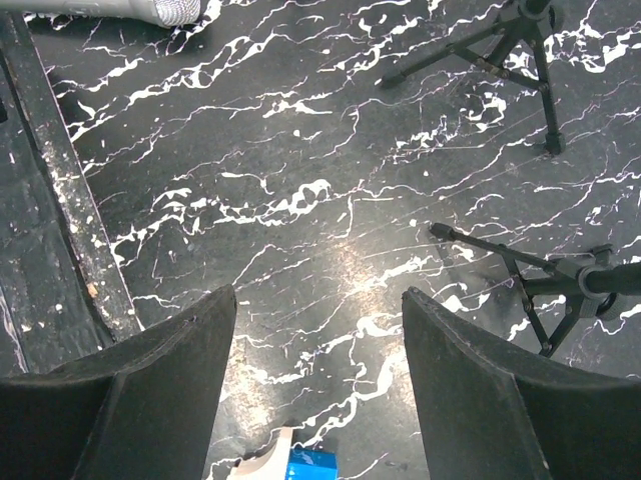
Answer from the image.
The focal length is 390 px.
- Is it false that the stubby black barrel at pixel (x=622, y=280) sits right of the photo's centre?
a. yes
b. no
- b
- Pushed sideways the long way to the frame's border, which border does the tripod stand at pixel (x=528, y=20) hit, left or right?
a. right
b. left
- b
